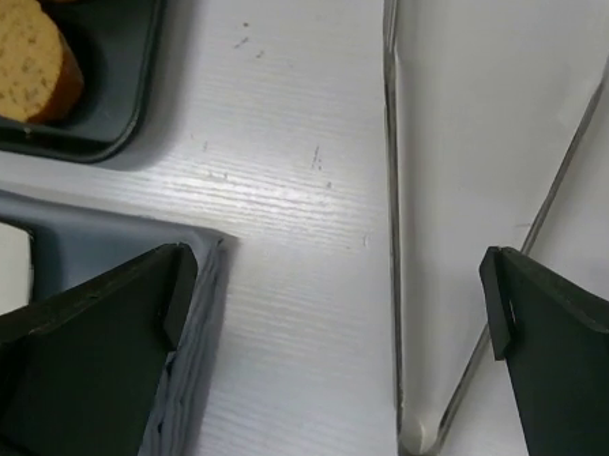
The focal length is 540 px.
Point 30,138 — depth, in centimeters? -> 35.9 centimeters.
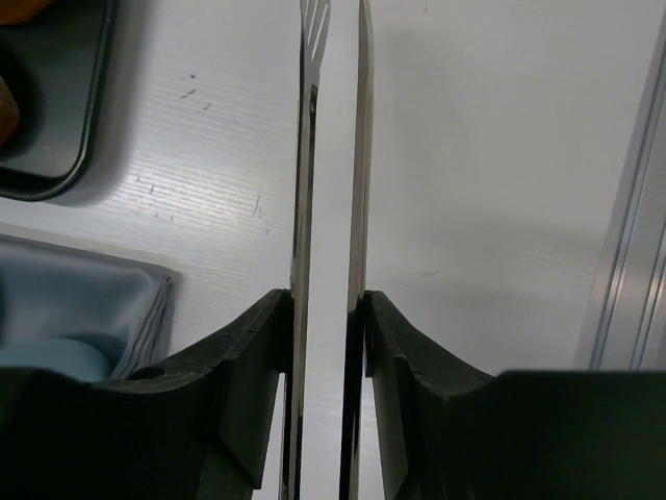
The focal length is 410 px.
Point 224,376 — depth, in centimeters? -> 7.6 centimeters.
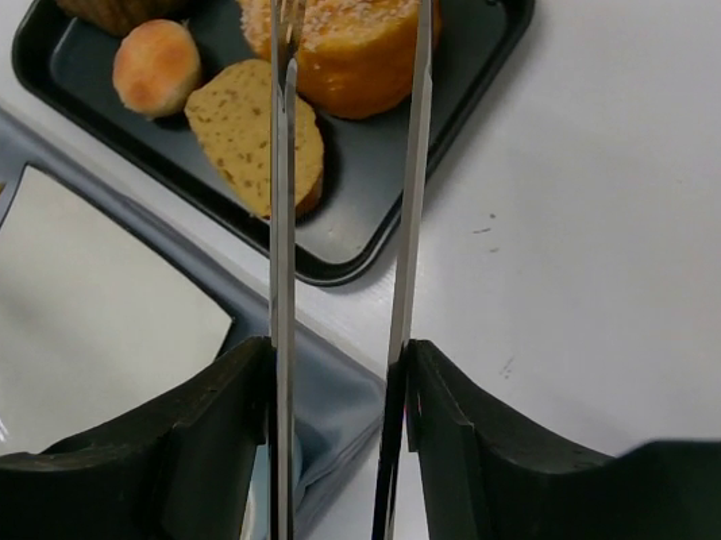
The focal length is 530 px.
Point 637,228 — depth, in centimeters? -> 31.4 centimeters.
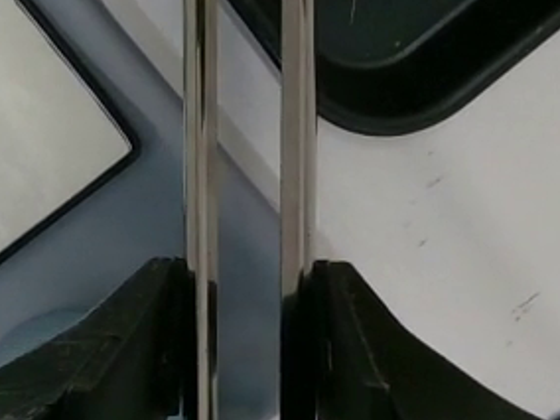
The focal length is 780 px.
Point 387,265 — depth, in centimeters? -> 27.6 centimeters.
